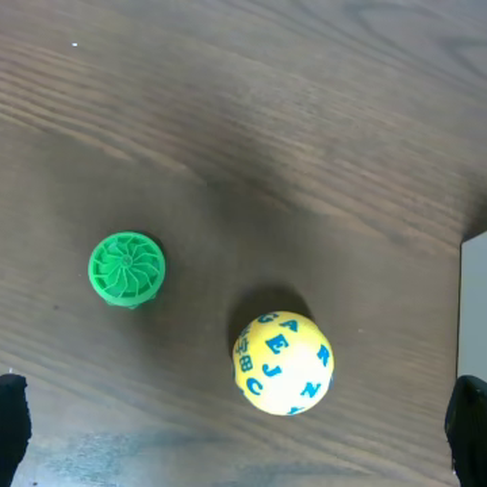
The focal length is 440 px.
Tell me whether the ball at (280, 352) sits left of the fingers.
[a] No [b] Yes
a
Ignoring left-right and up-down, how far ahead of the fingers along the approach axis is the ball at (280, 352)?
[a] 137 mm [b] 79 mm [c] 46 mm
a
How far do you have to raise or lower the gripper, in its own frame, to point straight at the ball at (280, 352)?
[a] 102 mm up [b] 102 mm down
b
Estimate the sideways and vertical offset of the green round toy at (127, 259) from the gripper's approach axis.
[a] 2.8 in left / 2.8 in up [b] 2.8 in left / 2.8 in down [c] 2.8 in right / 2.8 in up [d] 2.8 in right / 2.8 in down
b
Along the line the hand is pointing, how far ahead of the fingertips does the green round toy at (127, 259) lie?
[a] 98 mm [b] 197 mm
b
